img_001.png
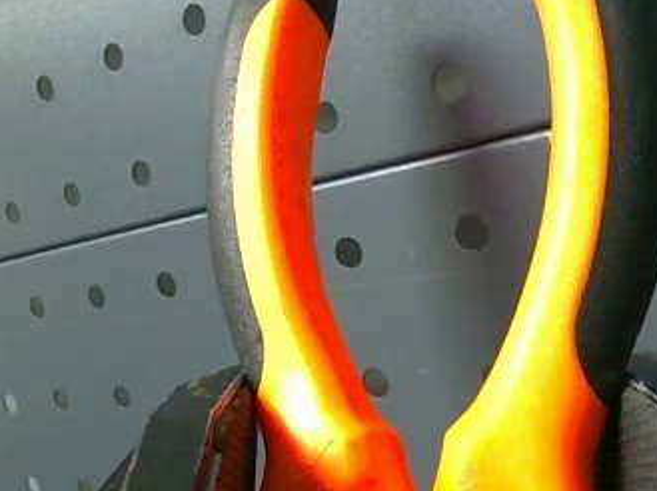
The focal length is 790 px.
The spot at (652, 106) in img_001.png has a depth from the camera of 8.0 centimeters.
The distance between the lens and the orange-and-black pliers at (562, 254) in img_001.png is 7.8 centimeters.
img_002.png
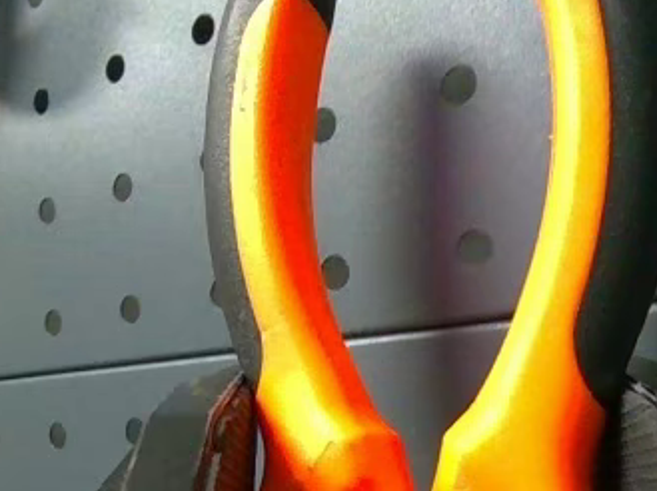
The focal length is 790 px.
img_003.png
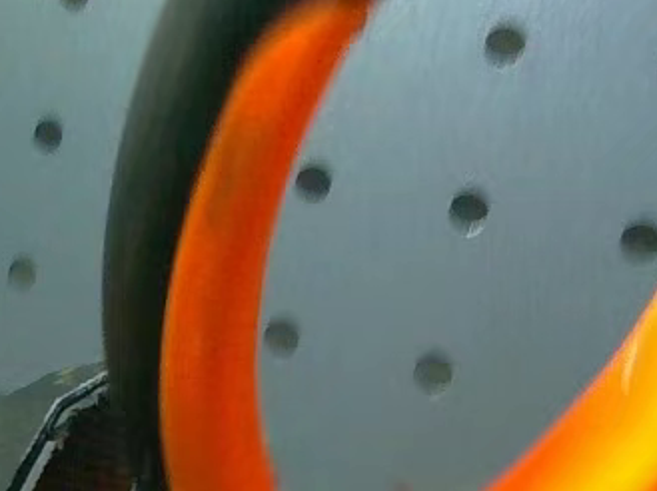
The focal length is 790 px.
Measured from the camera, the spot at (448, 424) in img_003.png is 11.8 centimeters away.
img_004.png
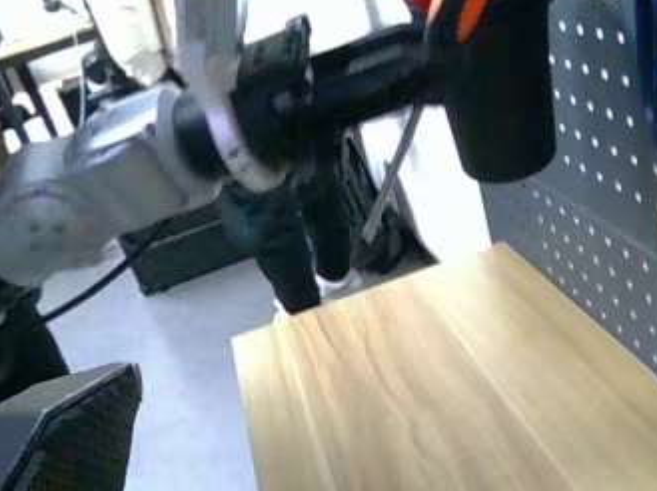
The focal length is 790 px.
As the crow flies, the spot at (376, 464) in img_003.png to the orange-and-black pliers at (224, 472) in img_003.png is 6.4 centimeters.
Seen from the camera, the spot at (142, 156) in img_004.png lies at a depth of 38.5 centimeters.
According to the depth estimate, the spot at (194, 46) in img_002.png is 15.1 centimeters from the camera.
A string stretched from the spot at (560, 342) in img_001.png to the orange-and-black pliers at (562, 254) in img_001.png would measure 0.9 centimeters.
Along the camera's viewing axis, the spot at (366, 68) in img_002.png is 13.0 centimeters out.
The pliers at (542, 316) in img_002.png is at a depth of 7.9 centimeters.
